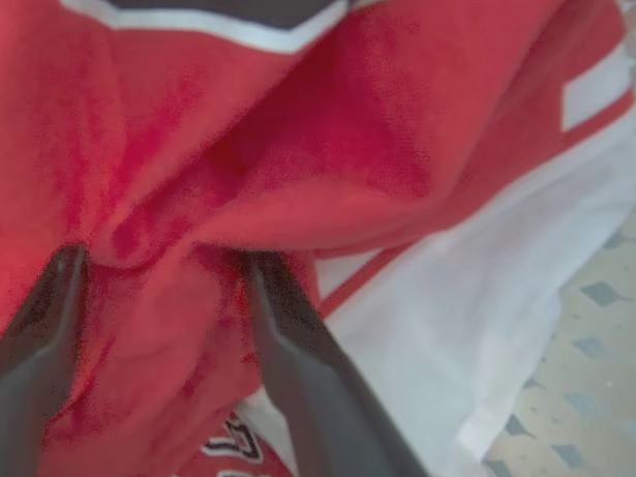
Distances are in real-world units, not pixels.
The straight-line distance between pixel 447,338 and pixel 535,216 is 1.3 in.
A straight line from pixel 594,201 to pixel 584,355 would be 1.3 in long.
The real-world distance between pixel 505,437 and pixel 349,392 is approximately 3.4 in.
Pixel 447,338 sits 5.2 in from the camera.
